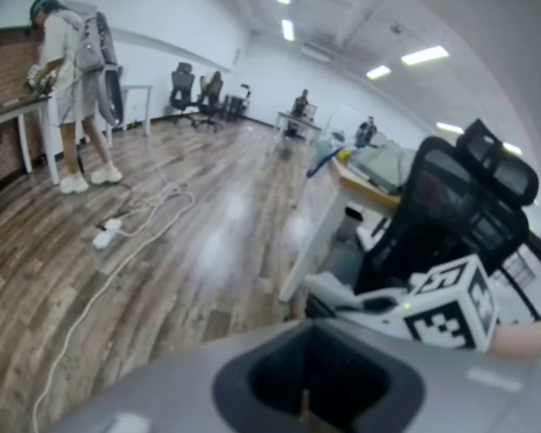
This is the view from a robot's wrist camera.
Input: Need the farther of the point at column 300, row 265 and the point at column 353, row 244 from the camera. Answer in a sentence.
Output: I'd go with the point at column 353, row 244.
Input: Which object, the point at column 370, row 267 or the point at column 459, row 269, has more distance to the camera? Answer in a sentence.
Output: It would be the point at column 370, row 267.
Input: Given 60cm, is the point at column 202, row 258 nearer the camera than that? True or false?
Output: False.
Input: Would the point at column 380, row 305 be farther from the viewpoint than the point at column 431, row 148? True or false?
Output: False.
Input: What's the straight distance from the point at column 353, row 244 over to the point at column 202, row 258? No need to be exact. Answer in a sentence.
Output: I'd say 133cm.
Input: How far is the point at column 459, row 269 away from the point at column 431, row 148? No need to be exact. Tell me briefly.
Output: Looks like 50cm.
